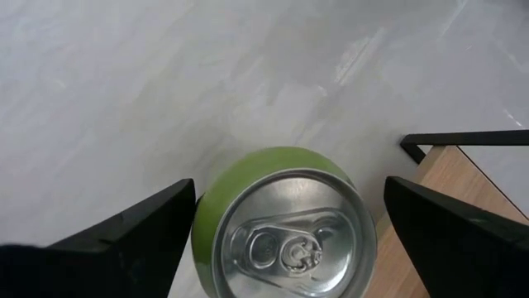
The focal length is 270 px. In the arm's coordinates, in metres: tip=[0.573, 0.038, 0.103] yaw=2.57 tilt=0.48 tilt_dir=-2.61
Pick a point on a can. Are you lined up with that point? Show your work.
Can: at (283, 234)
Where the gripper would land: (290, 195)
Offset right in the picture ≈ -0.009 m
Offset up in the picture ≈ -0.010 m
Picture right, in the arm's axes = (cos(yaw), sin(yaw)) = (cos(2.57), sin(2.57)) = (-0.841, 0.541)
Picture up, in the arm's axes = (-sin(yaw), cos(yaw)) = (-0.541, -0.841)
Move = offset right * picture right + offset up * picture up = -0.009 * (-0.841, 0.541) + (-0.010) * (-0.541, -0.841) = (0.013, 0.004) m
Target = tip + move = (0.573, 0.038) + (0.013, 0.004) = (0.586, 0.042) m
Length of the move = sqrt(0.013^2 + 0.004^2) = 0.014 m
Lined up (within 0.02 m)? 0.014 < 0.02, so yes
